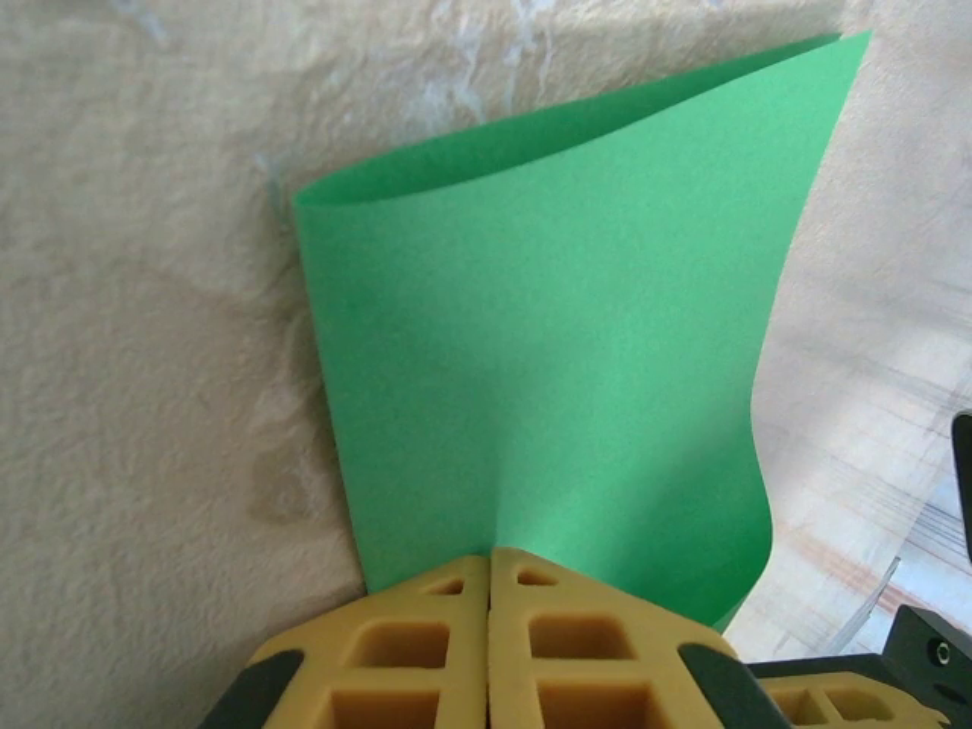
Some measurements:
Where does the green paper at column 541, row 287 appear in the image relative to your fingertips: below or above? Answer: In the image, the green paper at column 541, row 287 is above the fingertips.
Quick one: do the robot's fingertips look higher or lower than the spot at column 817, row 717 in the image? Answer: In the image, the robot's fingertips appear higher than the spot at column 817, row 717.
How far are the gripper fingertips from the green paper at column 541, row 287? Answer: The fingertips are 1.9 inches from the green paper at column 541, row 287.
